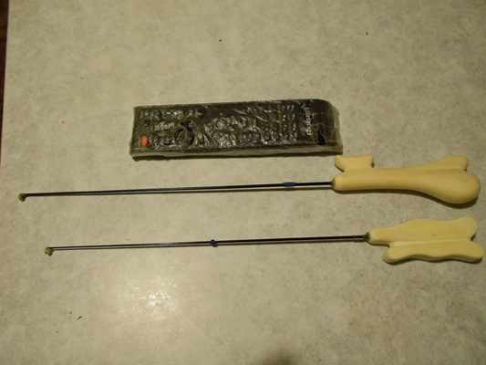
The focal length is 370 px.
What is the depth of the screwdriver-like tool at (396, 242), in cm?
32.4
